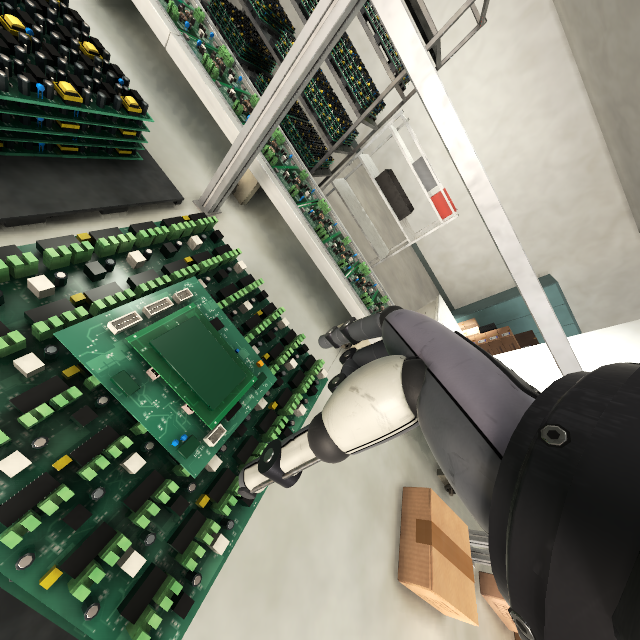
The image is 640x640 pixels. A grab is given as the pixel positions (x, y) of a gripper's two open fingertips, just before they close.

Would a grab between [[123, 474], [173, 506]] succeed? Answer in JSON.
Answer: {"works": true}

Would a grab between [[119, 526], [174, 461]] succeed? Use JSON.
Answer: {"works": false, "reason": "blocked"}

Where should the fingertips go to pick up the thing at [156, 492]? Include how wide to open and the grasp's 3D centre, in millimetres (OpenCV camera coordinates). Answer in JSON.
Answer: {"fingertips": [[123, 478], [167, 512]], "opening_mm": 47, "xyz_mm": [-143, 144, 198]}

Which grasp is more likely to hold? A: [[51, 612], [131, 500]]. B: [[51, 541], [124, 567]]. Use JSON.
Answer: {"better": "B", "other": "blocked"}

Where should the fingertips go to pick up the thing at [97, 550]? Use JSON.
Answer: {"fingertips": [[56, 531], [121, 579]]}

